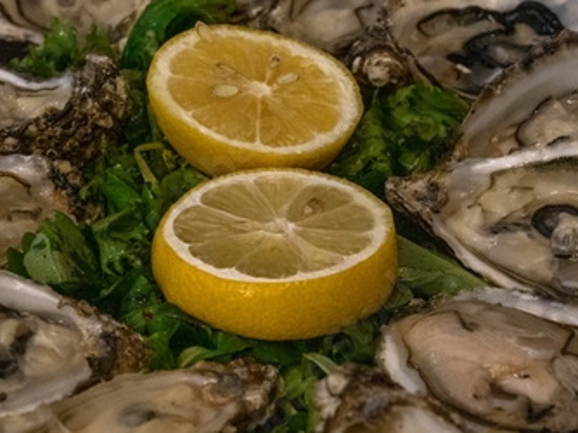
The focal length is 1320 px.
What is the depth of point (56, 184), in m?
0.378
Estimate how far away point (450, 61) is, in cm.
43.8
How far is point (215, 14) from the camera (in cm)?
44.2
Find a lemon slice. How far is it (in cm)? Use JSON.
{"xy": [276, 253], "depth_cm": 34.8}
